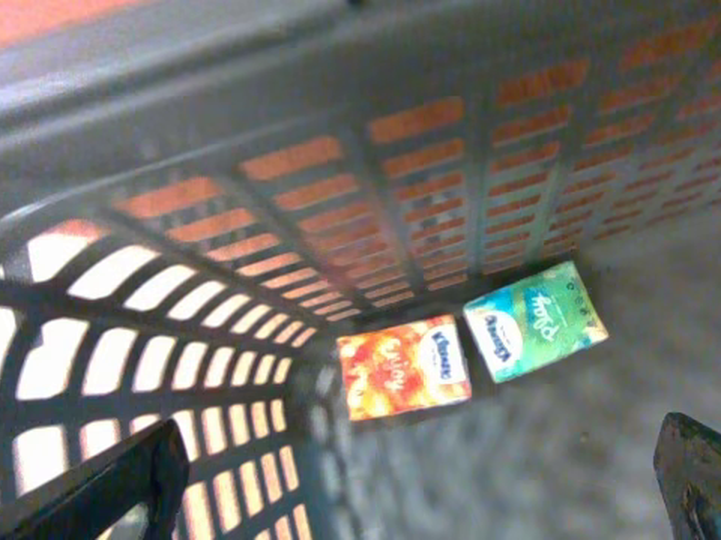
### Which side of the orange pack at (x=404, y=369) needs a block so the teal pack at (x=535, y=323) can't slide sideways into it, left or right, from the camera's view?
right

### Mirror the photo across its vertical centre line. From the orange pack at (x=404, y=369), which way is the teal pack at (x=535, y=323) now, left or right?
left

